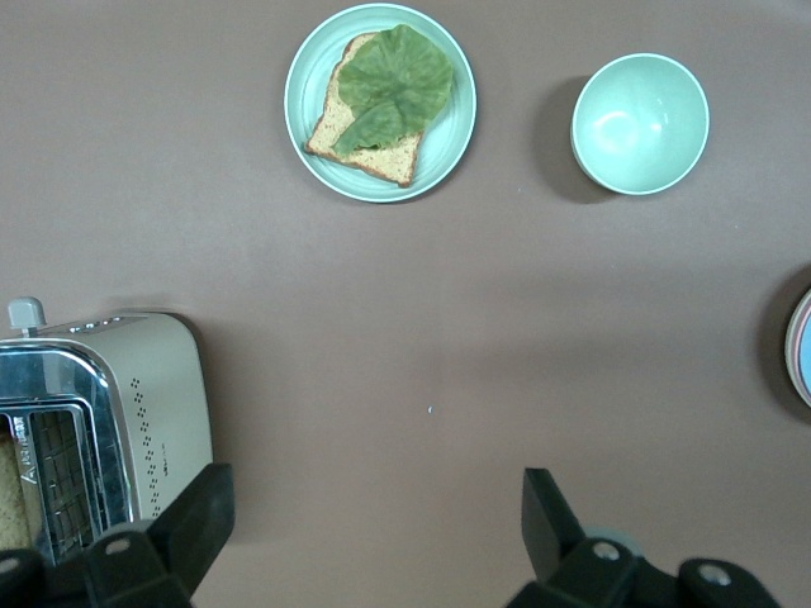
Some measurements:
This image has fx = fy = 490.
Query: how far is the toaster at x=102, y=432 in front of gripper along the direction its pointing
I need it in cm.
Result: 22.1 centimeters or so.
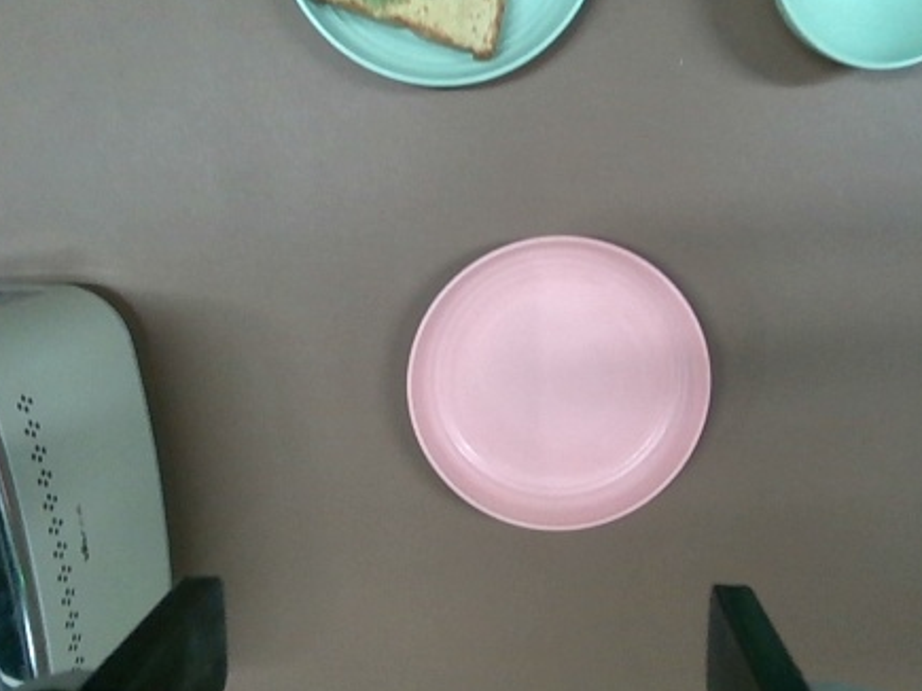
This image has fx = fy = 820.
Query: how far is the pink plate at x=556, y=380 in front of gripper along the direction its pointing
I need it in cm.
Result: 39.2 centimeters or so.
